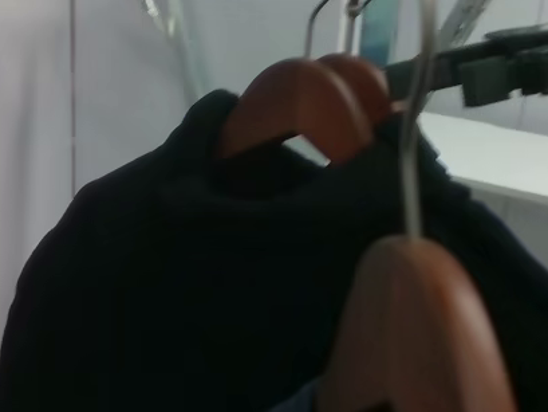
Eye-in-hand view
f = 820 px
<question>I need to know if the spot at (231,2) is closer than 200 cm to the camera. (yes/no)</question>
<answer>Yes</answer>
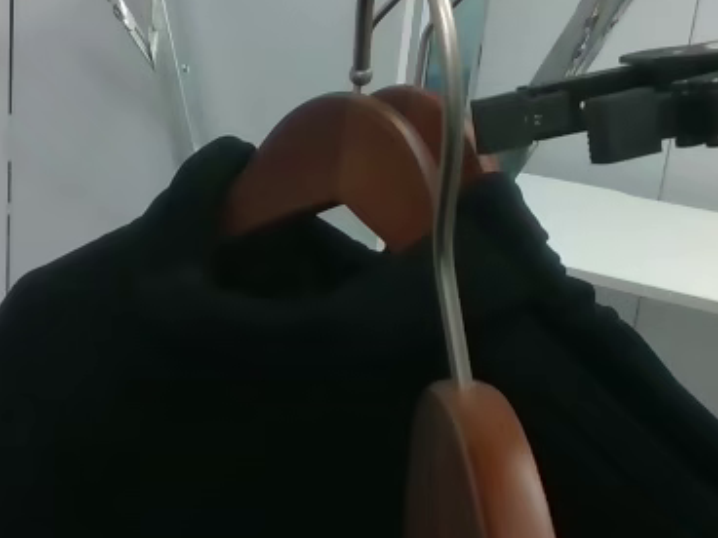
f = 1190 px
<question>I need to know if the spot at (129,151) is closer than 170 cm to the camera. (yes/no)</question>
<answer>Yes</answer>
